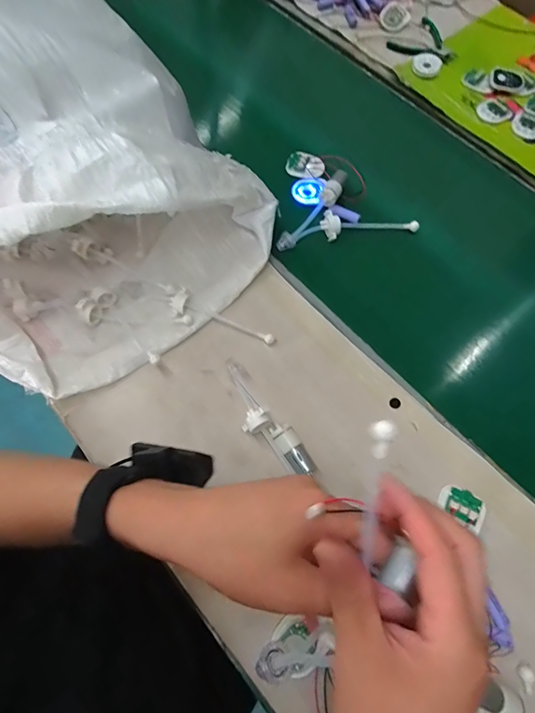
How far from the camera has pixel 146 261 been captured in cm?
55.2

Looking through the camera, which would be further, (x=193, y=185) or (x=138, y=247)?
(x=138, y=247)

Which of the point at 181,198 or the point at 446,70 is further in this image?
the point at 446,70

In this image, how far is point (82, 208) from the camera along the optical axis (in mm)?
360

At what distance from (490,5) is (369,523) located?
41.96 inches

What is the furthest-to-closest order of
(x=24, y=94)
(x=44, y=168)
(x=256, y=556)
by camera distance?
(x=24, y=94)
(x=44, y=168)
(x=256, y=556)

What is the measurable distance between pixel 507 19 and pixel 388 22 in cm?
23.7

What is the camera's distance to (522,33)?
30.15 inches

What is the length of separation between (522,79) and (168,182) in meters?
0.731

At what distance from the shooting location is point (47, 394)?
45.6 centimetres

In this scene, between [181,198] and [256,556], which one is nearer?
[256,556]

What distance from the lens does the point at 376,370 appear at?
48.6 centimetres

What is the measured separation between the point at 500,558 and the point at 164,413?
1.349 feet

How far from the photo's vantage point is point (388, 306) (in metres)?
0.638

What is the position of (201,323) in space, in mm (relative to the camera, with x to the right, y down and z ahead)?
(-87, -44, 511)

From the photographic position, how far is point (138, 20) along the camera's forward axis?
2.997 feet

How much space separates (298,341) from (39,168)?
326mm

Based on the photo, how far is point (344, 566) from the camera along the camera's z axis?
0.612 ft

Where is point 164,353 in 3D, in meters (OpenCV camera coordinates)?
(-0.132, -0.004, 0.498)

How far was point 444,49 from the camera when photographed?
73.1 centimetres

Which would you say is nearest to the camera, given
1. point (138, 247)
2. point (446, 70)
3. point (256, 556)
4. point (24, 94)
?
point (256, 556)

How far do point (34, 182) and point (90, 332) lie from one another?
0.646 ft

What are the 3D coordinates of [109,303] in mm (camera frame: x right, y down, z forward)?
(-214, -71, 525)
